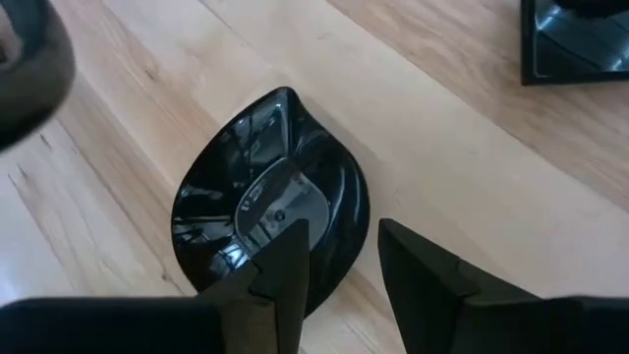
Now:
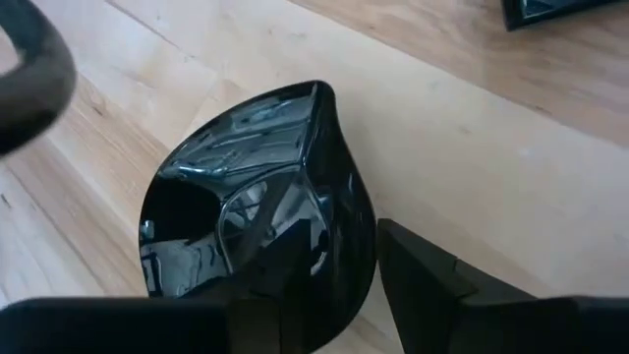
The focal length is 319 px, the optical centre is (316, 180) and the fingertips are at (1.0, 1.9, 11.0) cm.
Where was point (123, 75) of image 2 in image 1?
[180, 47]
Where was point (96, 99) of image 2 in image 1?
[149, 63]
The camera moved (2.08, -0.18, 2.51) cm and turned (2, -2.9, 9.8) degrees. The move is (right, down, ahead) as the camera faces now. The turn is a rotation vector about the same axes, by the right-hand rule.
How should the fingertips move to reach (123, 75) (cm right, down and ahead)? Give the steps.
Same point in image 1: (180, 47)
Lens distortion: small
Without the rotation = (180, 47) rotated by (-2, 2.9, -9.8) degrees = (181, 85)
Disparity in x = 181 − 123 = 58 px
Pixels from centre = 181 − 316 = -135 px
Depth = (focal length × move right − pixels from centre × move ahead) / disparity = (319 × 2.08 − (-135) × 2.51) / 58 = (663.52 − (-338.85)) / 58 = 1002.37 / 58 = 17.3 cm
Right of the camera = (x − centre x) × depth / focal length = (123 − 316) × 17.3 / 319 = -10.5 cm
Down from the camera = (y − centre y) × depth / focal length = (75 − 180) × 17.3 / 319 = -5.7 cm
From the fingertips = (right, down, depth) − fingertips = (-10.5, -5.7, 17.3) − (1.0, 1.9, 11.0) = (-11.5, -7.6, 6.3) cm
Between the fingers? no
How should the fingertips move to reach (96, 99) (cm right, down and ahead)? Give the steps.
Same point in image 1: (149, 63)
Lens distortion: small
Without the rotation = (149, 63) rotated by (-2, 2.9, -9.8) degrees = (155, 106)
Disparity in x = 155 − 96 = 59 px
Pixels from centre = 155 − 316 = -161 px
Depth = (focal length × move right − pixels from centre × move ahead) / disparity = (319 × 2.08 − (-161) × 2.51) / 59 = (663.52 − (-404.11)) / 59 = 1067.63 / 59 = 18.1 cm
Right of the camera = (x − centre x) × depth / focal length = (96 − 316) × 18.1 / 319 = -12.5 cm
Down from the camera = (y − centre y) × depth / focal length = (99 − 180) × 18.1 / 319 = -4.6 cm
From the fingertips = (right, down, depth) − fingertips = (-12.5, -4.6, 18.1) − (1.0, 1.9, 11.0) = (-13.5, -6.5, 7.1) cm
Between the fingers? no
